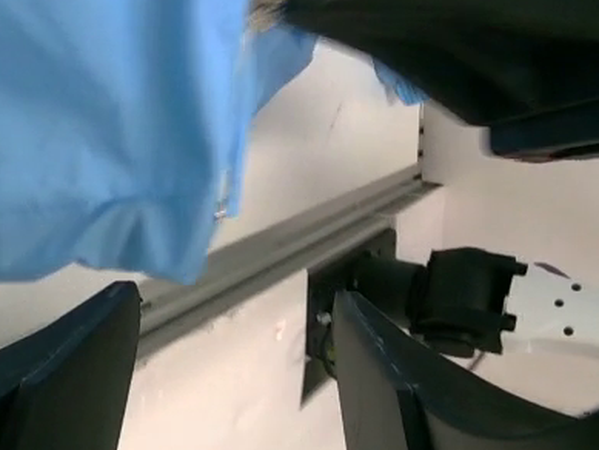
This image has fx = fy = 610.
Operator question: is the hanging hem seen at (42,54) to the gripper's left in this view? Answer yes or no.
Yes.
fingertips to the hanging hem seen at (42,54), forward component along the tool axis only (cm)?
About 3.6cm along the axis.
